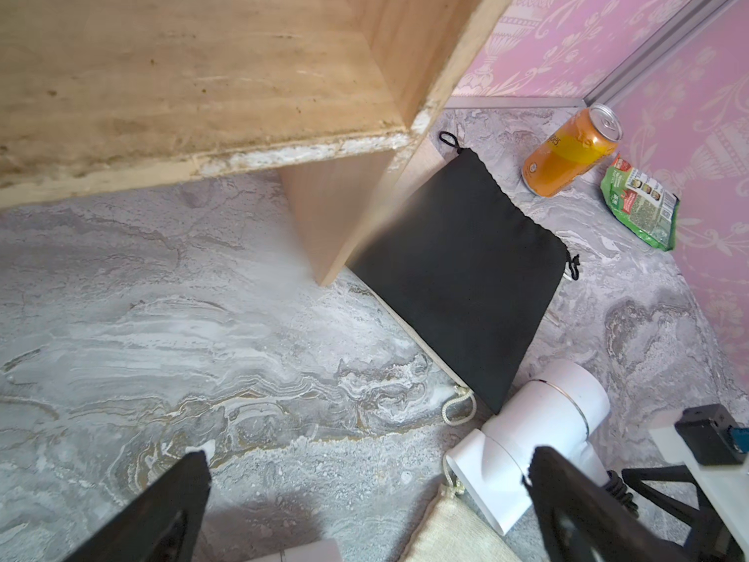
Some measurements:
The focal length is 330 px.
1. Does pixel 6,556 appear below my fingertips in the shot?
Yes.
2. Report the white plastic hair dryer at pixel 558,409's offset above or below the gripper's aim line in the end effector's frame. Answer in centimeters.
The gripper's vertical error to the white plastic hair dryer at pixel 558,409, expressed in its own frame, is 15.8cm down.
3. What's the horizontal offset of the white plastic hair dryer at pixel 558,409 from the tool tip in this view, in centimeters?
The lateral offset of the white plastic hair dryer at pixel 558,409 from the gripper fingertips is 17.5cm right.
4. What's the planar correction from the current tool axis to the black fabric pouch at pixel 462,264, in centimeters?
The in-plane displacement from the gripper axis to the black fabric pouch at pixel 462,264 amounts to 10.6cm right and 7.6cm down.
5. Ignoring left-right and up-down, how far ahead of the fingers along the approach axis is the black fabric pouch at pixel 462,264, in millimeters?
The gripper's remaining advance to be level with the black fabric pouch at pixel 462,264 is 287mm.
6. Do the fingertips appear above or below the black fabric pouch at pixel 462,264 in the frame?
In the frame, the fingertips are below the black fabric pouch at pixel 462,264.
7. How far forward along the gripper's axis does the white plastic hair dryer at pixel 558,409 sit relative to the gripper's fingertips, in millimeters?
The along-axis distance from the fingertips to the white plastic hair dryer at pixel 558,409 works out to 163mm.
